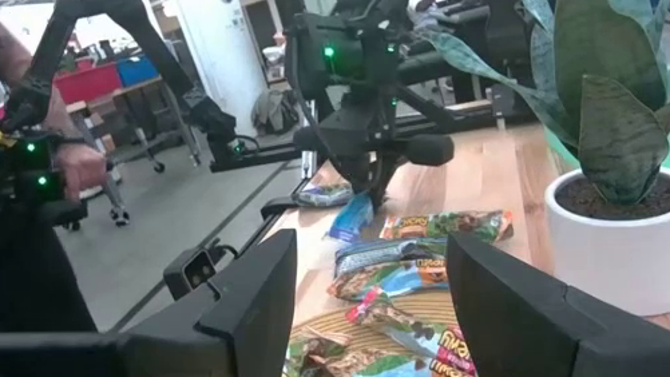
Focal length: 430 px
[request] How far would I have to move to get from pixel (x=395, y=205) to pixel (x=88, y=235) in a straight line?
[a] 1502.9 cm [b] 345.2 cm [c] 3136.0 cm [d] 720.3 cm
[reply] [b]
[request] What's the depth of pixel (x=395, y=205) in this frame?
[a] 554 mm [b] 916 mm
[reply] [a]
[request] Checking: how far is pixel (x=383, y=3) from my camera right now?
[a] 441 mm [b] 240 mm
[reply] [a]
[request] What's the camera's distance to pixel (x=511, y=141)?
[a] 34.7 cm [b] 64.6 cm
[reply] [b]
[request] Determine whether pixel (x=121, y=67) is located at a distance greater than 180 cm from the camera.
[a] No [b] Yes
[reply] [b]
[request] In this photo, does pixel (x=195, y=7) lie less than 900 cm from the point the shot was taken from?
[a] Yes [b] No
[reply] [a]
